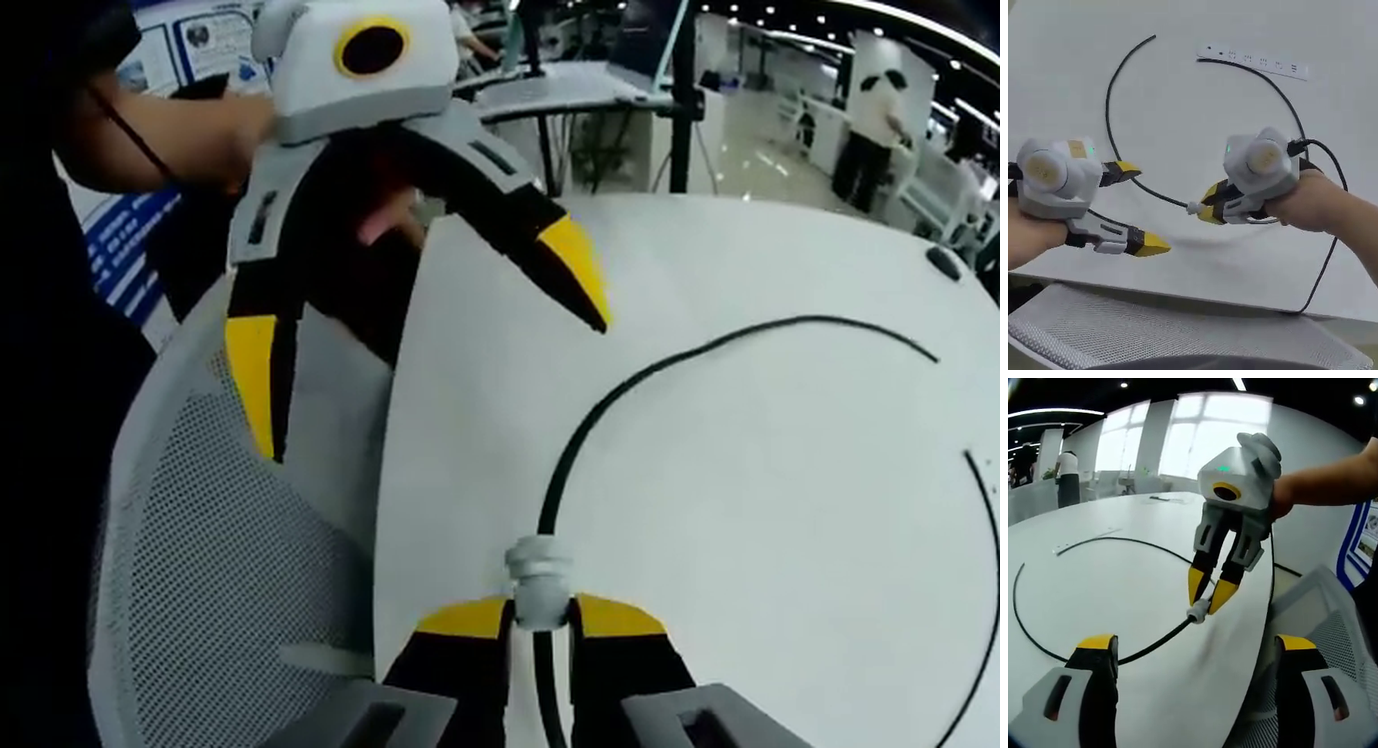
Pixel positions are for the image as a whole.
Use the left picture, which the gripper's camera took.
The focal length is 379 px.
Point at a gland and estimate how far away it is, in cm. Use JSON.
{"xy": [541, 577], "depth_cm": 11.5}
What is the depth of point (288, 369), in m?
0.117
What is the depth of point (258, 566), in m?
0.179
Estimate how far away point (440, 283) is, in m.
0.365
